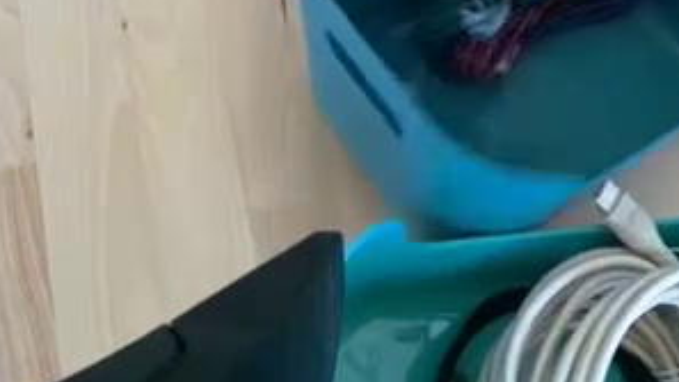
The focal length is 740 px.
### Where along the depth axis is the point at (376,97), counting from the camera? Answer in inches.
About 12.9in.

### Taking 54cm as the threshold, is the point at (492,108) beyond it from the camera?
No.

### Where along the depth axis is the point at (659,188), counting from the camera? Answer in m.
Maybe 0.451m.

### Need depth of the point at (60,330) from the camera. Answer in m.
Maybe 0.360m.

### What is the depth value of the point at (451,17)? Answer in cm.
Close to 42.7cm.

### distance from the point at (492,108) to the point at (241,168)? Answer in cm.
My estimate is 15.0cm.

